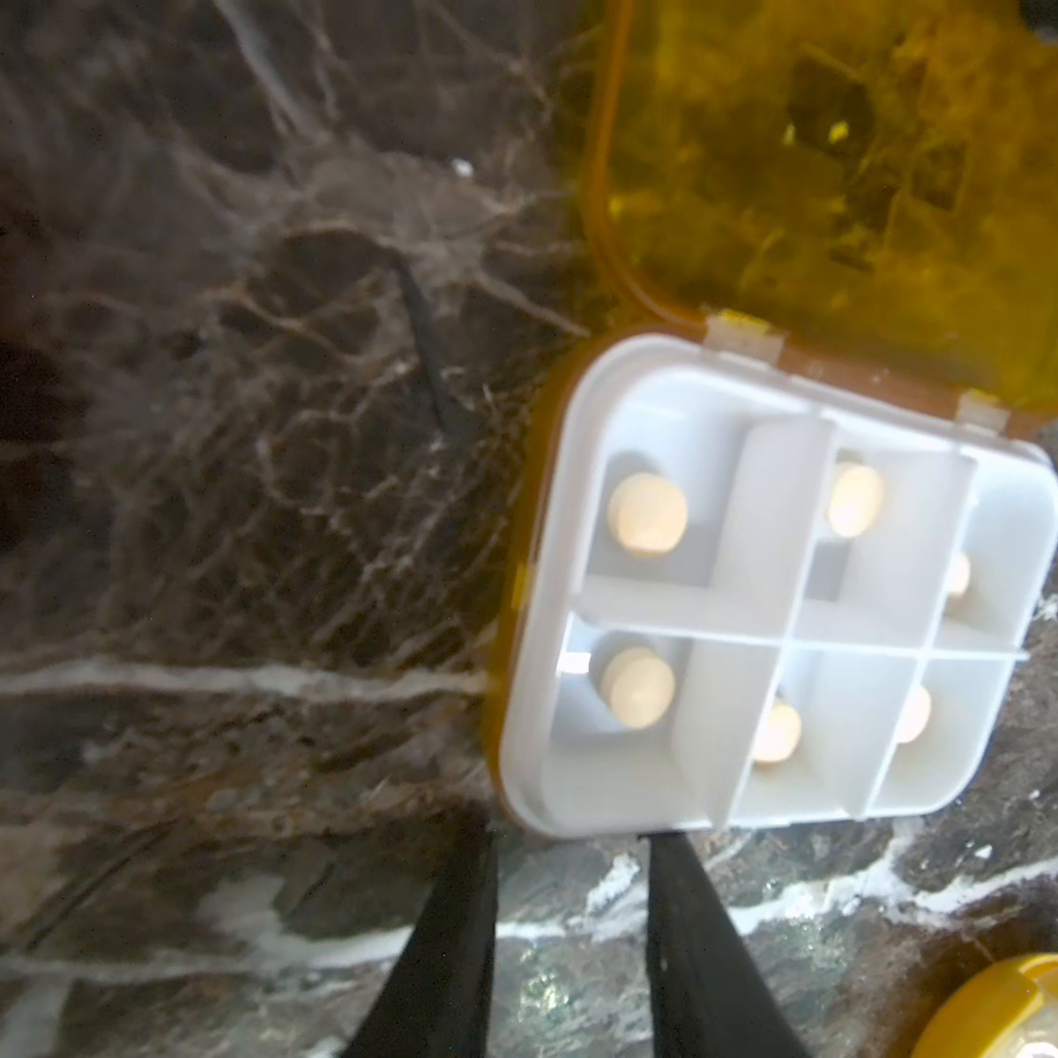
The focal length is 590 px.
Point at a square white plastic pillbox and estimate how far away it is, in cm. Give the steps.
Location: (762, 619)
Edge pixels: (710, 826), (835, 388)
Size in the image = sqrt((835 - 710)**2 + (826 - 388)**2) = 455 px
Real size ~ 6.3 cm
Distance from the camera = focal length * real size / size in the image = 590 * 6.3 / 455 = 8.2 cm
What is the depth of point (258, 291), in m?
0.070
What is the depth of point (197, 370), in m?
0.069
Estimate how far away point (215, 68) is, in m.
0.064
